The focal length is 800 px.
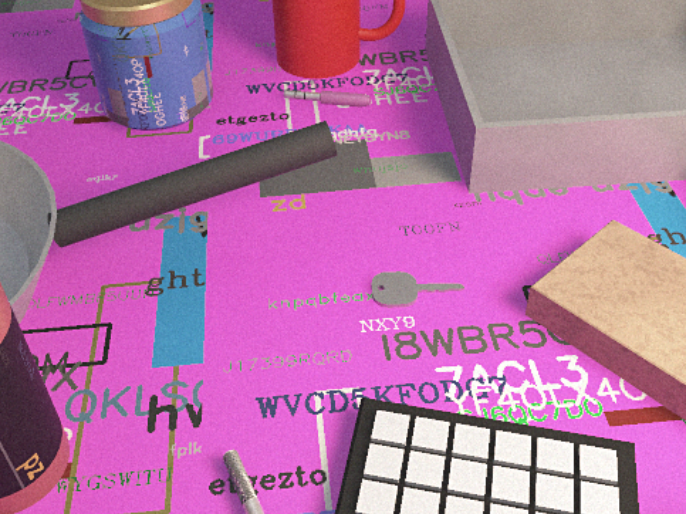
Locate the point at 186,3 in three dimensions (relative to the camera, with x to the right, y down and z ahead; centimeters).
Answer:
(-10.9, -17.7, 54.8)

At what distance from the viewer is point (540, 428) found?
386mm

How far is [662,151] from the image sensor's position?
0.522 m

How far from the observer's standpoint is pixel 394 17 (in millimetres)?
631

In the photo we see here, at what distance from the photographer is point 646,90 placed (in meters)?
0.615

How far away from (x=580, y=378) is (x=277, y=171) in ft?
0.664

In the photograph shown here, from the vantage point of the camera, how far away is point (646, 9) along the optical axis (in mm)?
654

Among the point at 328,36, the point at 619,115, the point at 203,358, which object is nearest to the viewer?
the point at 203,358

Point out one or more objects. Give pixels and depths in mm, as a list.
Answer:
- bin [598,74]: 633 mm
- mug [323,3]: 598 mm
- jar [147,44]: 540 mm

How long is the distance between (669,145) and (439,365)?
0.734ft

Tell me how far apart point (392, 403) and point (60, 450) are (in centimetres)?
16.2

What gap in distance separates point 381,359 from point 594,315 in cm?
11.4

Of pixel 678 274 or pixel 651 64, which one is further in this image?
pixel 651 64

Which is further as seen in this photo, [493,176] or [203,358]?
[493,176]

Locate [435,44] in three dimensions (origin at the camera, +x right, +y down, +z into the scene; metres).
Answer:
(0.072, -0.166, 0.621)

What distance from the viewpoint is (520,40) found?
0.665 meters

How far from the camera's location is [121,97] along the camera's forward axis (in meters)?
0.570

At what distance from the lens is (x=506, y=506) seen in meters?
0.354
